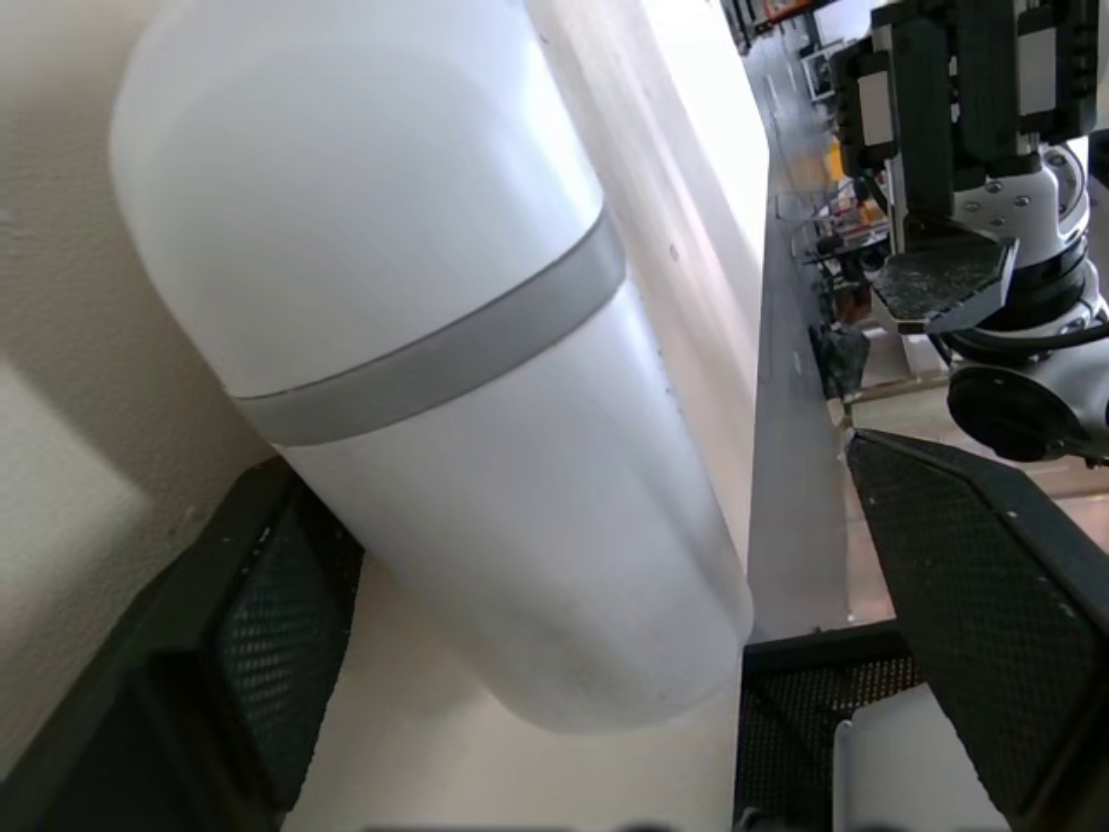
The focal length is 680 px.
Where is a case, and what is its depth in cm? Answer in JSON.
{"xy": [432, 349], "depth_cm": 6.5}
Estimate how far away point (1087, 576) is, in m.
0.060
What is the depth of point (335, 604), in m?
0.078
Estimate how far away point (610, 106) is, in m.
0.266
